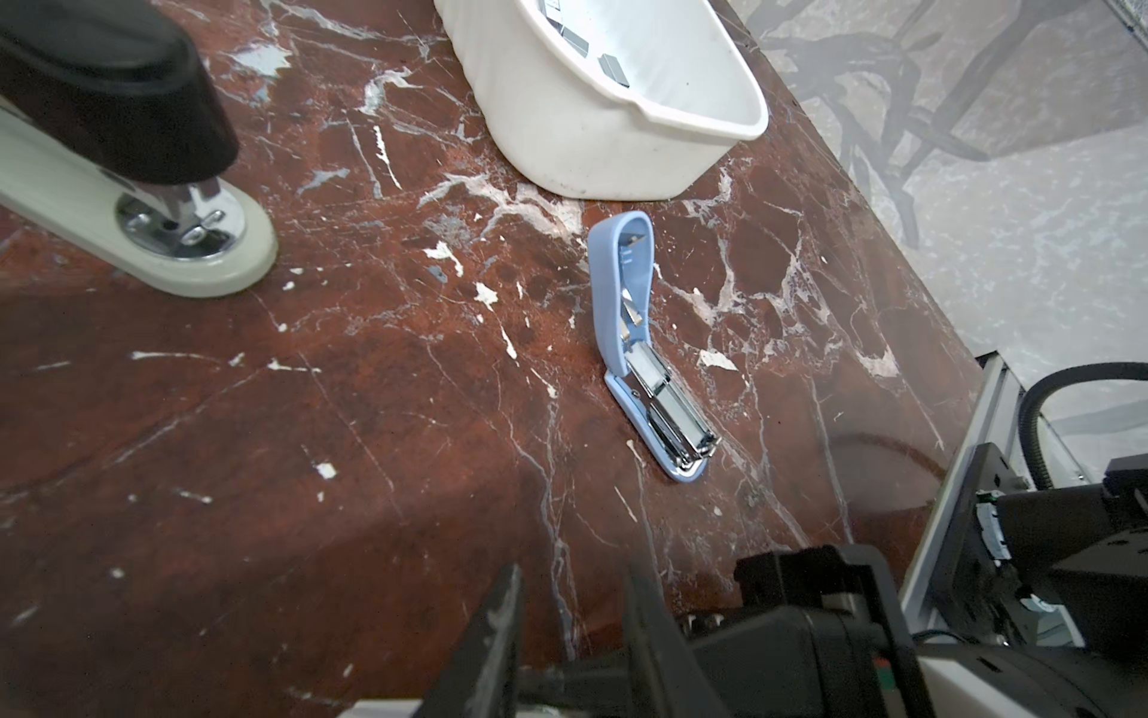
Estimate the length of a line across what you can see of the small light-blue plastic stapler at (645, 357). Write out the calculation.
True size ≈ 10.7 cm
Opposite edges: (602, 221), (685, 481)
Size in pixels = √((685 − 602)² + (481 − 221)²) = 273 px
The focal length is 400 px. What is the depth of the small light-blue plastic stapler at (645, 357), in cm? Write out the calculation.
Distance = focal length × true size / size in pixels = 400 × 10.7 / 273 = 15.7 cm
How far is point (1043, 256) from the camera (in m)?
0.438
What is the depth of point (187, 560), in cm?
9.8
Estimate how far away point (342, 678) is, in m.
0.103
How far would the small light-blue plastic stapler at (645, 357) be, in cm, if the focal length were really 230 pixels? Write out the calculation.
Distance = focal length × true size / size in pixels = 230 × 10.7 / 273 = 9.0 cm
